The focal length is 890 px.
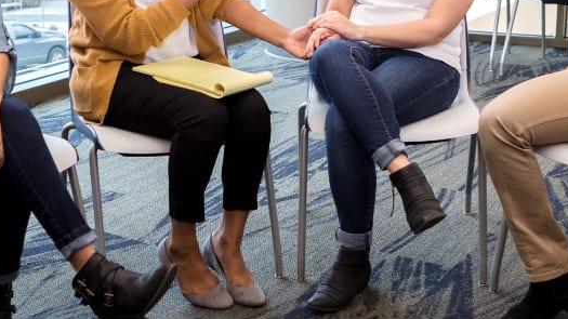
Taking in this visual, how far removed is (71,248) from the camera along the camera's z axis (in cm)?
203

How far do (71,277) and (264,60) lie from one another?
126 inches

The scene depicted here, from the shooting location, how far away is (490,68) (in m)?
5.35

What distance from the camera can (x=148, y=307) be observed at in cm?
199

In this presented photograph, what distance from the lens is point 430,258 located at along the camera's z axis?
2683 millimetres

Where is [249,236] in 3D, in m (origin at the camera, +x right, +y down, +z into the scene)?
(-0.11, 0.25, 2.86)

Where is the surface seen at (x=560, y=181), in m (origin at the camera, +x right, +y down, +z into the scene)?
(1.03, 0.08, 3.40)

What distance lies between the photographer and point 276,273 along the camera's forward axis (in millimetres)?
2583

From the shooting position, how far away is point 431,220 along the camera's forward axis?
7.18ft

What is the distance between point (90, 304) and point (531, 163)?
1.12 meters

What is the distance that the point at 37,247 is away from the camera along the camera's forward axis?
280 centimetres

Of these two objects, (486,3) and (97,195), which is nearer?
(97,195)

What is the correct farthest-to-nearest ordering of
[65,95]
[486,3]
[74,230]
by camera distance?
[486,3] → [65,95] → [74,230]

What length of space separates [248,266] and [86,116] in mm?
674

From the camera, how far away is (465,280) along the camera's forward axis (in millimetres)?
2542

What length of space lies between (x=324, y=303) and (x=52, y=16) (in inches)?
123

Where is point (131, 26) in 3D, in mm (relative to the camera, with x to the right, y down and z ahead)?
(-401, -350, 2297)

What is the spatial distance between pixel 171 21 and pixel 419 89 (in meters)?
0.69

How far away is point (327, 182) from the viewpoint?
3415 mm

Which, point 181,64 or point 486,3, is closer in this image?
point 181,64

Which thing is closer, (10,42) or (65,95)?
(10,42)

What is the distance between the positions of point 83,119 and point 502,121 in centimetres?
109

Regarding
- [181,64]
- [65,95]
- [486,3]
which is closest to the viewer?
[181,64]
